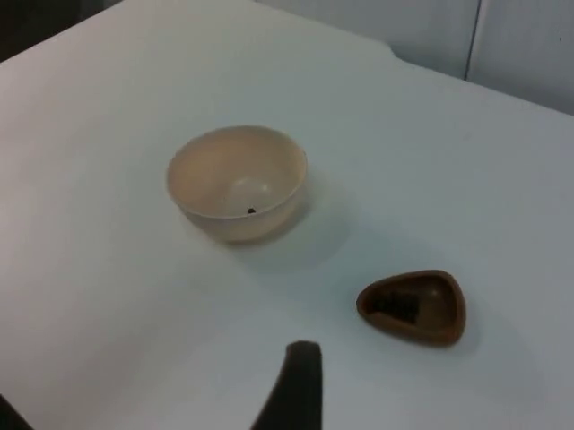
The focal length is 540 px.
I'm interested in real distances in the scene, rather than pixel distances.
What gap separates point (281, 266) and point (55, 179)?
317mm

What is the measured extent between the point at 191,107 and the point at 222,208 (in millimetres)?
214

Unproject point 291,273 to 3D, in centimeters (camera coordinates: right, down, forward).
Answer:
(0.5, 4.3, 54.8)

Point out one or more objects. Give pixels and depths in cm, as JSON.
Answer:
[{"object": "bowl", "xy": [238, 179], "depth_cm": 63.2}, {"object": "cup", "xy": [413, 306], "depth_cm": 50.3}]

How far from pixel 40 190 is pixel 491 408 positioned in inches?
21.38

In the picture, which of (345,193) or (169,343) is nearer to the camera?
(169,343)

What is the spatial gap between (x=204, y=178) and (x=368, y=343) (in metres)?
0.26

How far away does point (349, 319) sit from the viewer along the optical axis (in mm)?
506

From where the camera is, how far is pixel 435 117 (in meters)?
0.71

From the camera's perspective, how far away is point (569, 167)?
629mm

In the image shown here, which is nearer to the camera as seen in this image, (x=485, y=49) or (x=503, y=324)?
(x=503, y=324)

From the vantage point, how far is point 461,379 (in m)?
0.46

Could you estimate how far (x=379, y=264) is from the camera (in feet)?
1.80

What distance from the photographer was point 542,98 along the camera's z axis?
2.407 ft

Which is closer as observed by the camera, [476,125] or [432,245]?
[432,245]

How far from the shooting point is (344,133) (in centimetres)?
69.9

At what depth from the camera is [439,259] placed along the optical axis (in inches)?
21.55

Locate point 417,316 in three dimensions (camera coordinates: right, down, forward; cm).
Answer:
(11.9, 7.8, 49.7)
